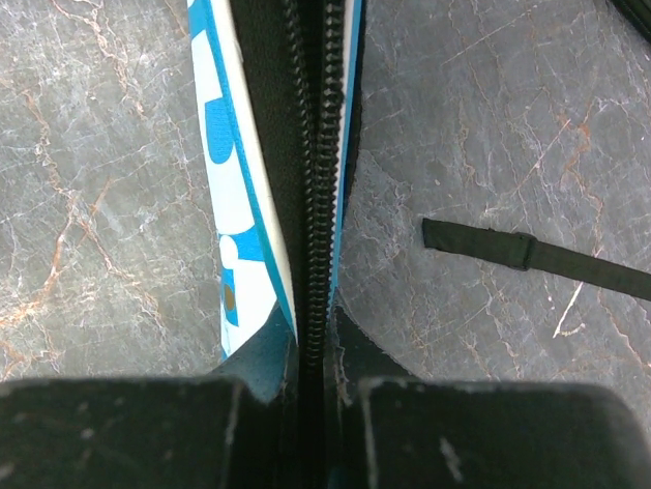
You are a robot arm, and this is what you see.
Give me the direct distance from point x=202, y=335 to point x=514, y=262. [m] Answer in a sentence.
The estimated distance from point x=514, y=262 to point x=202, y=335 is 0.199 metres.
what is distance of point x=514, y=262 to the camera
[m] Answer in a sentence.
By my estimate, point x=514, y=262 is 0.288 metres from the camera.
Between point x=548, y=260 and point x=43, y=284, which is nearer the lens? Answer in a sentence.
Between point x=43, y=284 and point x=548, y=260, the one closer to the camera is point x=43, y=284.
